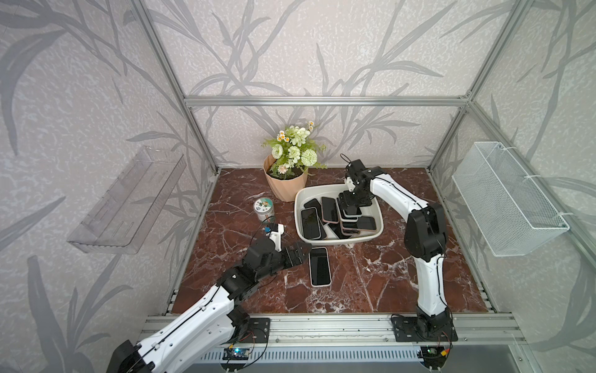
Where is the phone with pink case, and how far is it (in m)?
(322, 278), 0.840 m
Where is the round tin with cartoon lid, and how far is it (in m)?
(264, 207), 0.965 m
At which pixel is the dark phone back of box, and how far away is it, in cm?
(313, 203), 107.5 cm
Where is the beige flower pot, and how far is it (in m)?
(282, 190), 0.991 m
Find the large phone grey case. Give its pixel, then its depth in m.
(310, 229), 0.974 m
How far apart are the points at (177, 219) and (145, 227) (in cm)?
34.8
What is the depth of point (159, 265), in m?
0.843
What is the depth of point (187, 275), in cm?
87.0
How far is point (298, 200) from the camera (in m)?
1.002
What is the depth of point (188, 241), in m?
1.011
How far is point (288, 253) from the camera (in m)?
0.676
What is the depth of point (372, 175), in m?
0.714
